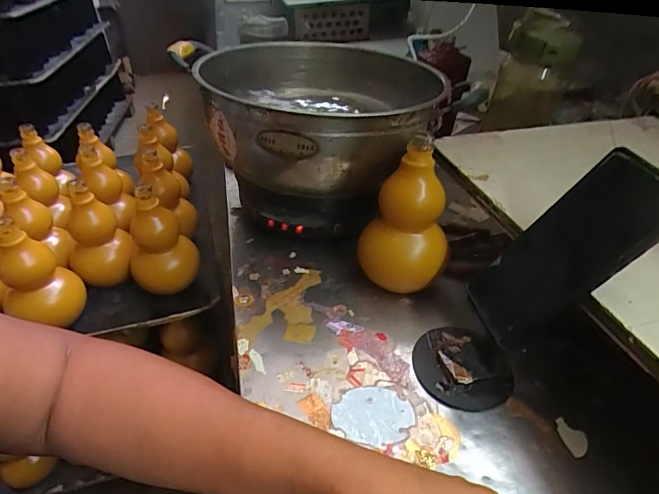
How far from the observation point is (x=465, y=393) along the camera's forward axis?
40.2 centimetres

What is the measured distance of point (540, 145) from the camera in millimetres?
534

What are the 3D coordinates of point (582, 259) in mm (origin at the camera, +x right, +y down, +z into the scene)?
(189, 9, 337)

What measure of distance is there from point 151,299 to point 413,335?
42.0 centimetres

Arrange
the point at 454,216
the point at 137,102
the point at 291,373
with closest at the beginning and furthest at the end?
the point at 291,373 < the point at 454,216 < the point at 137,102

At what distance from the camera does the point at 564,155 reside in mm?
517

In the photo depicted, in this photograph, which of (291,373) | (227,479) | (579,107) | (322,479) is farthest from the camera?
(579,107)

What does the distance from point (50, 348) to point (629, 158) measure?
415 mm

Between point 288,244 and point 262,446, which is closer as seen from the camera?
point 262,446

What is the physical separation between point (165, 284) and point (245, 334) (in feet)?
0.854

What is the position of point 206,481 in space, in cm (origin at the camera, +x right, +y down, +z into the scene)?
(-7.6, 14.4, 26.2)

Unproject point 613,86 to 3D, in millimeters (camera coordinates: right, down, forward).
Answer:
(618, -352, 986)

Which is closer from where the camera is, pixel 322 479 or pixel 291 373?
pixel 322 479

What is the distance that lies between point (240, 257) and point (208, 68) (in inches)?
11.38

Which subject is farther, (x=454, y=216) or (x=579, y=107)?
(x=579, y=107)

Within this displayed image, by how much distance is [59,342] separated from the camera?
0.935 feet

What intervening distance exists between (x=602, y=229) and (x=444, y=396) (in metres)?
0.191

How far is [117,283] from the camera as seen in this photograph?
2.139 feet

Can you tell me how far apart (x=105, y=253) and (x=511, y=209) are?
1.803ft

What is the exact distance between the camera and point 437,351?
434 mm

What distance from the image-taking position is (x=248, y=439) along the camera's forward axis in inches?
9.78

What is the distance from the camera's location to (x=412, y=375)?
0.417 meters

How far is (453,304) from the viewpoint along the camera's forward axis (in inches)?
19.03
